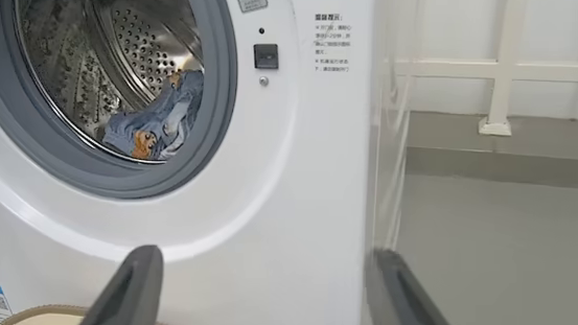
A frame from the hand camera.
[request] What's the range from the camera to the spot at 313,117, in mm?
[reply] approximately 440 millimetres
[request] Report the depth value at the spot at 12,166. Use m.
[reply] approximately 0.591 metres
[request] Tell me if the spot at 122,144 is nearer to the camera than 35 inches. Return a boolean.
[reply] true
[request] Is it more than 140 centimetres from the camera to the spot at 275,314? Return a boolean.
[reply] false
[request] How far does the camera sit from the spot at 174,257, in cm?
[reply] approximately 56.1 centimetres
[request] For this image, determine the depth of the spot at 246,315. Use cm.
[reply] approximately 56.4 centimetres
